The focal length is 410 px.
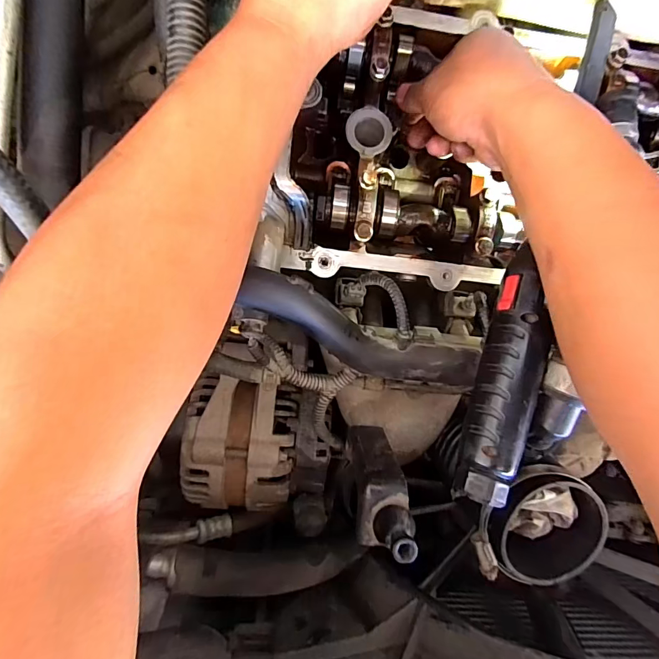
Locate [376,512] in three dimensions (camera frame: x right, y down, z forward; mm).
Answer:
(27, 104, 234)

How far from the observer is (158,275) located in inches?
6.14

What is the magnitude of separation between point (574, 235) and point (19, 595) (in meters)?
0.256

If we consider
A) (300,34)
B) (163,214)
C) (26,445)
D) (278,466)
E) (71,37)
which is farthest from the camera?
(278,466)

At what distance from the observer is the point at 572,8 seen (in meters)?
0.329

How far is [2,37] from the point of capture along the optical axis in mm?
192

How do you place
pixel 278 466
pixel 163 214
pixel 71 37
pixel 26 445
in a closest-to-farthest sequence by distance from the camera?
1. pixel 26 445
2. pixel 163 214
3. pixel 71 37
4. pixel 278 466

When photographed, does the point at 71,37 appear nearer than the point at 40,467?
No

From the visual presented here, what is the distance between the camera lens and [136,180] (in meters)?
0.158

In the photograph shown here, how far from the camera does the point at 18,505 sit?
0.134 metres

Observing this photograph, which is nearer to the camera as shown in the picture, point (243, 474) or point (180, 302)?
point (180, 302)

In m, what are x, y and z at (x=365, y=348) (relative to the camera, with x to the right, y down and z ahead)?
(0.024, 0.012, 0.273)

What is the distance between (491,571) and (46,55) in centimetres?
40.1

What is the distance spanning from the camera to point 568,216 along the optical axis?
0.198 meters

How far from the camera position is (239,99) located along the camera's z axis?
170 millimetres

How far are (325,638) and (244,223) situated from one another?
1.213ft

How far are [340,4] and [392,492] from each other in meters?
0.246

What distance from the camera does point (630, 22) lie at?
0.341 meters

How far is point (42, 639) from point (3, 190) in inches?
6.47

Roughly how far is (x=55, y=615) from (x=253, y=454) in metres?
0.208

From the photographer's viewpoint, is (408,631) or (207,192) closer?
(207,192)

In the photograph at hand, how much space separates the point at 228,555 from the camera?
34.4 cm

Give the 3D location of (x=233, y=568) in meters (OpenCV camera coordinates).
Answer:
(-0.079, 0.196, 0.337)
